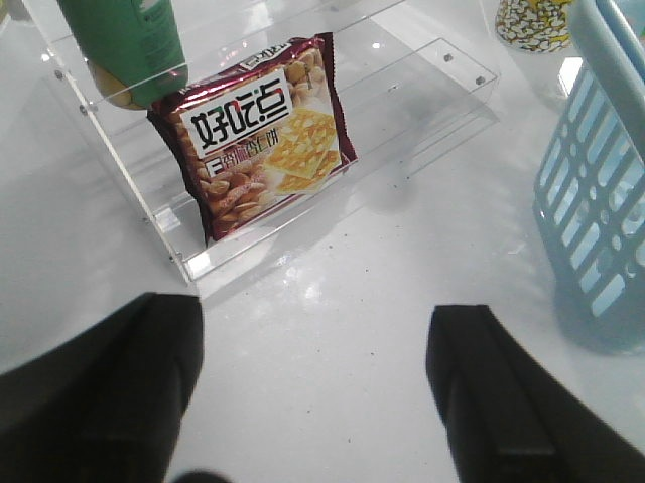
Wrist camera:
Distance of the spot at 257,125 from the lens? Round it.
35 cm.
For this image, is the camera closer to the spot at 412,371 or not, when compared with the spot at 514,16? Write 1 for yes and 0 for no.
1
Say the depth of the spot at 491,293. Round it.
38 cm.
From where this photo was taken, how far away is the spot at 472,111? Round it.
50 cm.
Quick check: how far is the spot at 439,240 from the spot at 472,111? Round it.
16 cm.
